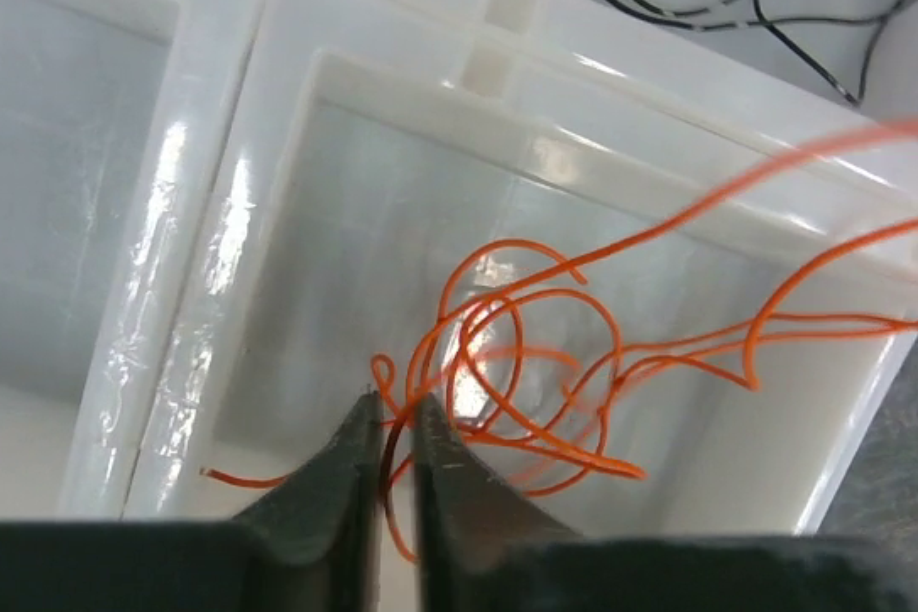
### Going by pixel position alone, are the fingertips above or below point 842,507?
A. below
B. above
B

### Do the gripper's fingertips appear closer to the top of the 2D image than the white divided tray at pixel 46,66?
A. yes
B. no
B

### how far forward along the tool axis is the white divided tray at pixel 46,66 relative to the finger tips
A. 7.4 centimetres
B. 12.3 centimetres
A

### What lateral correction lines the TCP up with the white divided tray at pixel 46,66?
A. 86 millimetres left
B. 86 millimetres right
A

